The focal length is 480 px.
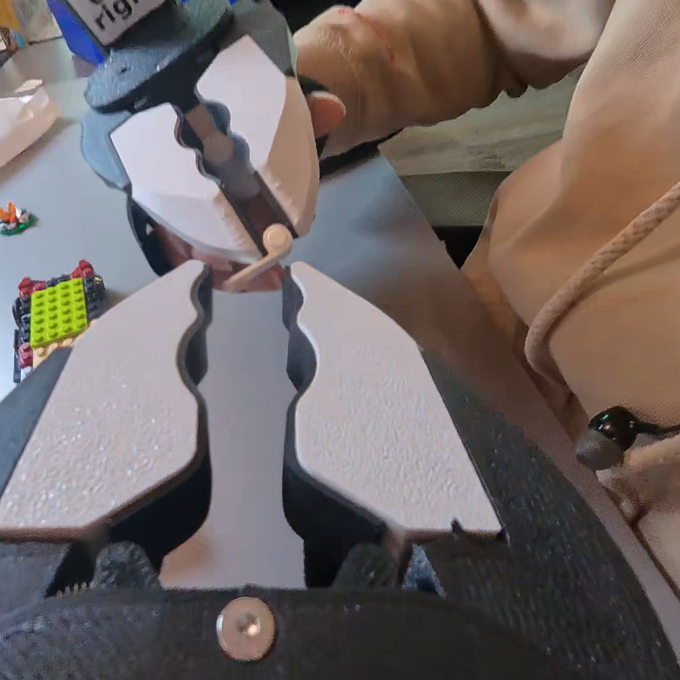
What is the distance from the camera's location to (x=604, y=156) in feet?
0.698

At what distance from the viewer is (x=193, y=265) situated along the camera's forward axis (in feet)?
0.381

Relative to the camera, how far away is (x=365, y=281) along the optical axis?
0.994ft

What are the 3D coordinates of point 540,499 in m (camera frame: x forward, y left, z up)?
(0.076, -0.026, -0.022)

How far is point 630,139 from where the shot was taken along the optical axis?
0.206m

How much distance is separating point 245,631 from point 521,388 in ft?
0.710

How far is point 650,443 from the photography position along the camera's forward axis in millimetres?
177

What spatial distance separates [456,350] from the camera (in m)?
0.266

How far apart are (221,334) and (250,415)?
0.198ft

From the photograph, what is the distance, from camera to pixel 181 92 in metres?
0.178

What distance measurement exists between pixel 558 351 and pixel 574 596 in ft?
0.539

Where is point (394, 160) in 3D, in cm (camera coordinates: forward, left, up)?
(163.4, -16.0, 61.6)

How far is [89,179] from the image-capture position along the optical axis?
1.334ft

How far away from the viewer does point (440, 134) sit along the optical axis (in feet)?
6.133

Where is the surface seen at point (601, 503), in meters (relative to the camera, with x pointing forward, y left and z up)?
(0.216, -0.096, -0.061)
